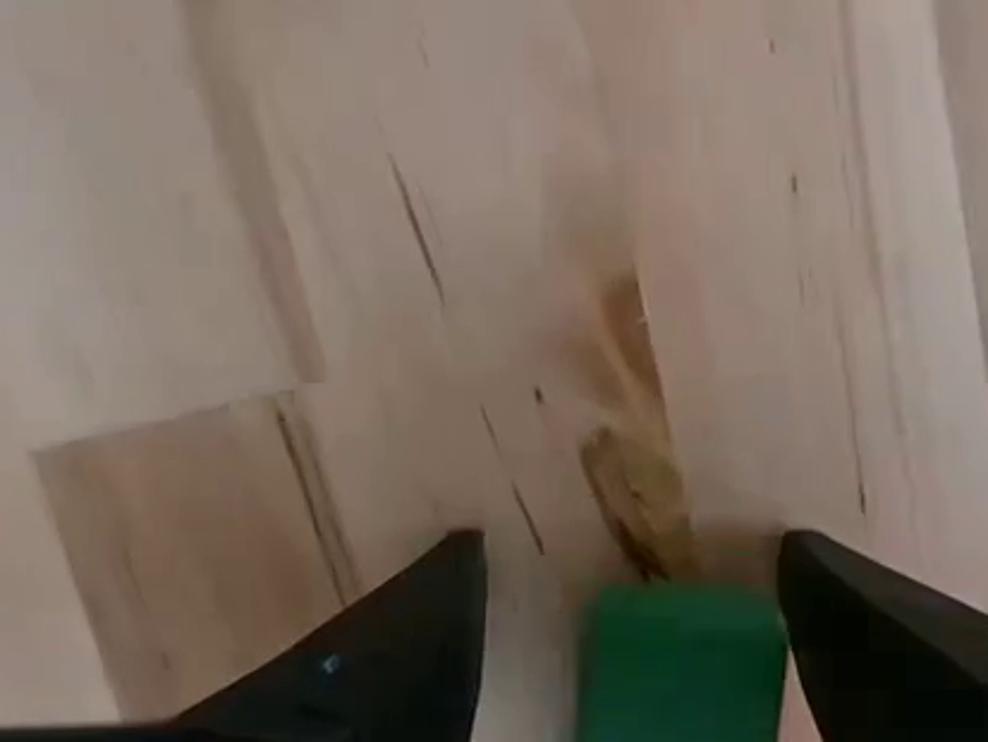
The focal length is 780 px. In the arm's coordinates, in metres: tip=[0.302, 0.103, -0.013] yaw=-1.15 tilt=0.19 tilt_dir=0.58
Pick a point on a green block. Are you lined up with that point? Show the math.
Green block: at (680, 704)
Where the gripper would land: (651, 563)
Error right in the image ≈ 0.003 m
Error up in the image ≈ -0.013 m
Image right, in the arm's axes = (cos(yaw), sin(yaw)) = (cos(-1.15), sin(-1.15)) = (0.408, -0.913)
Image up, in the arm's axes = (-sin(yaw), cos(yaw)) = (0.913, 0.408)
Move = error right × image right + error up × image up = 0.003 × (0.408, -0.913) + (-0.013) × (0.913, 0.408) = (-0.011, -0.008) m
Goal = tip + move = (0.302, 0.103) + (-0.011, -0.008) = (0.291, 0.095) m
Length of the move = √((-0.011)² + (-0.008)²) = 0.014 m
Lined up (within 0.02 m)? 0.014 < 0.02, so yes
